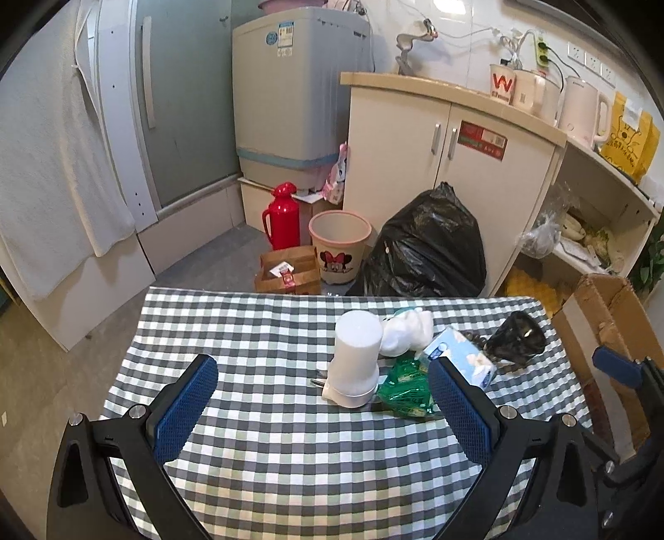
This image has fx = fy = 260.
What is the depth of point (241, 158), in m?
1.081
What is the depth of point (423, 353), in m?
0.227
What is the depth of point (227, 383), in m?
0.222
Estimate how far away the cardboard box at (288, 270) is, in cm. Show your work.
Real size ≈ 17.5 cm
Opposite edges: (260, 270), (319, 270)
Apparent size = 319 - 260 = 59 px
Depth = focal length × real size / apparent size = 260 × 17.5 / 59 = 77.1 cm
